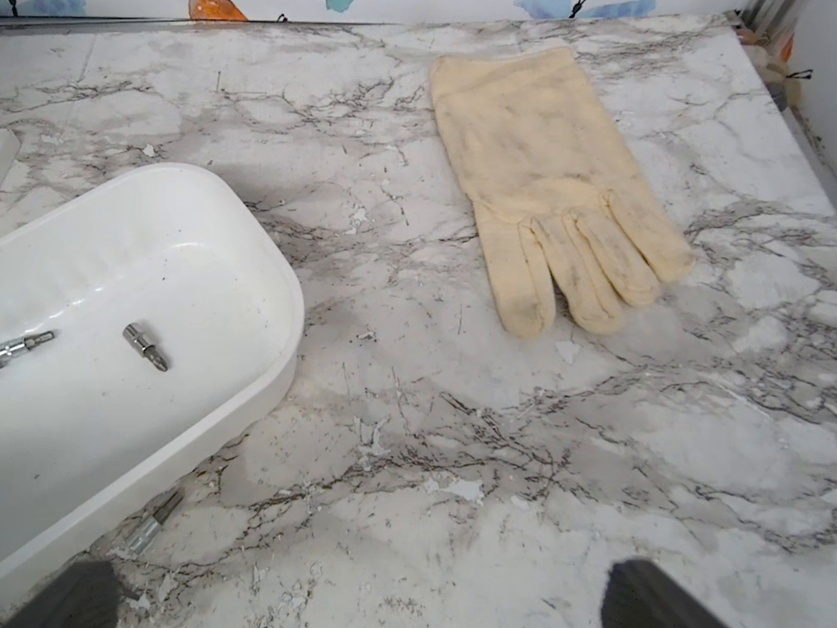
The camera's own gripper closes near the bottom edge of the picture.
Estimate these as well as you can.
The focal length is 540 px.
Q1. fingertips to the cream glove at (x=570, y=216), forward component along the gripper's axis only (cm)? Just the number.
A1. 29.6

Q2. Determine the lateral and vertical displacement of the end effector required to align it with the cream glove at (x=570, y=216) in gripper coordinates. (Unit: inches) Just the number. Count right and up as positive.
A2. (6.0, -1.5)

